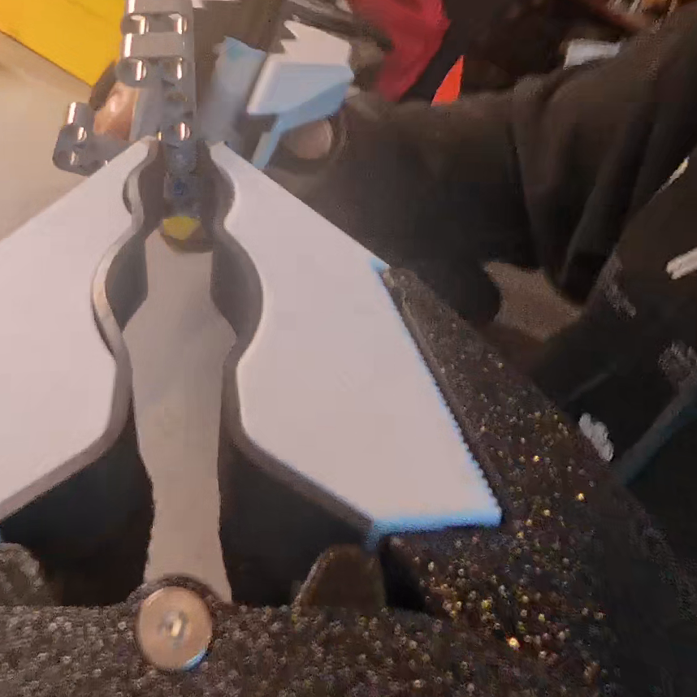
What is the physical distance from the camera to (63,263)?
0.090 metres

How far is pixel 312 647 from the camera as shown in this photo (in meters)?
0.058

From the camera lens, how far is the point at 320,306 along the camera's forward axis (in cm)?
9.2

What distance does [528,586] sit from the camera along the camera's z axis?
0.070m

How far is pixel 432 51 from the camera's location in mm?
1068

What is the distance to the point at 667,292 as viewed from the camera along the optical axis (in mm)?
296

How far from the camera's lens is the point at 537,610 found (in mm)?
69
